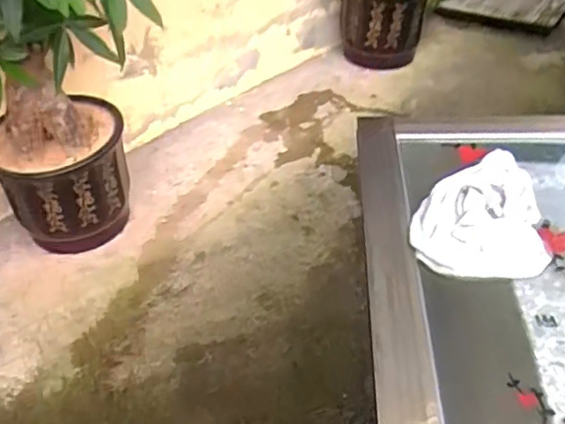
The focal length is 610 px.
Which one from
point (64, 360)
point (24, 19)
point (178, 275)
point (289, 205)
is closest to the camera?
point (24, 19)

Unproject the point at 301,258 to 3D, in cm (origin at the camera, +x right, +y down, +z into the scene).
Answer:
(5.0, 12.1, 161.6)

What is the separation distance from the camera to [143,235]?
1703mm

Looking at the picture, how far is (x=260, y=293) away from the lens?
1.563 m

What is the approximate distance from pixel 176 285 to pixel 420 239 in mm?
1000

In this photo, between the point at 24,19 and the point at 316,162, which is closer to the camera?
the point at 24,19

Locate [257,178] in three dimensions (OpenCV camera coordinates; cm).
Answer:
(-7.7, -10.1, 184.9)

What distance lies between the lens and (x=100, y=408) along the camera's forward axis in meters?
1.338

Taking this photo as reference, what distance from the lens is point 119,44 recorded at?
121.7 cm

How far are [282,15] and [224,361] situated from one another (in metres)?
1.198

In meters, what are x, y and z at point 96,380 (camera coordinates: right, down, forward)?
(-0.417, 0.379, 1.381)

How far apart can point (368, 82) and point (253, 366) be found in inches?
45.00

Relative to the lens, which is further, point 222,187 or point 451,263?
point 222,187

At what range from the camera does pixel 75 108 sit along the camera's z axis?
1498 mm

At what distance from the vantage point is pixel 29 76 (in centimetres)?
133.5

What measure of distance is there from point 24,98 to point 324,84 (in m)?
1.042

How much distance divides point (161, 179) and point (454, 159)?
1.223 m

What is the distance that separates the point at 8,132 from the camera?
144.3 cm

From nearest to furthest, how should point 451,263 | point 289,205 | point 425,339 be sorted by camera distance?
point 425,339
point 451,263
point 289,205

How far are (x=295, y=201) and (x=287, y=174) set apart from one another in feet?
0.361

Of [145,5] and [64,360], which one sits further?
[64,360]

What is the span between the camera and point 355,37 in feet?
6.896

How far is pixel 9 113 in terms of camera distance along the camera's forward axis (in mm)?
1388
